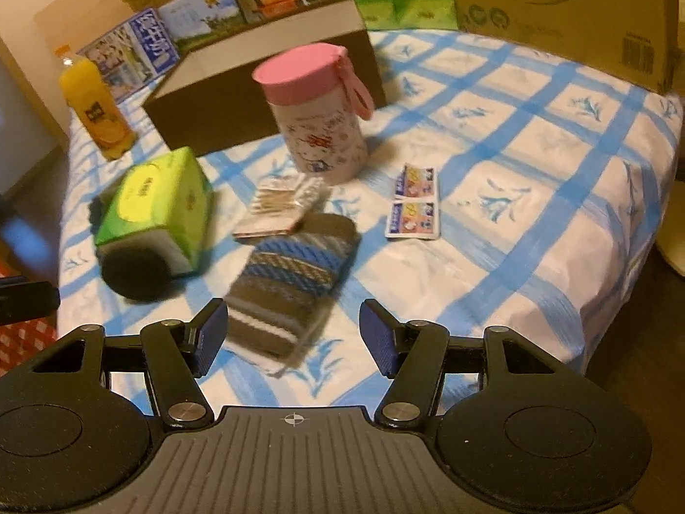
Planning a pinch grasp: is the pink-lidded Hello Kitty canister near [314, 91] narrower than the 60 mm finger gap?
Nope.

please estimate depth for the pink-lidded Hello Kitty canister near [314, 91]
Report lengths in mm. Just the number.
331

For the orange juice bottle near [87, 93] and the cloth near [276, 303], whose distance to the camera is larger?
orange juice bottle

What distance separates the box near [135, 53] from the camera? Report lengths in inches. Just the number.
38.9

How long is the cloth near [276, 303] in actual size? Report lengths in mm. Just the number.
151

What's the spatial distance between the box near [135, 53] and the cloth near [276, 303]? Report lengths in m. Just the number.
1.034

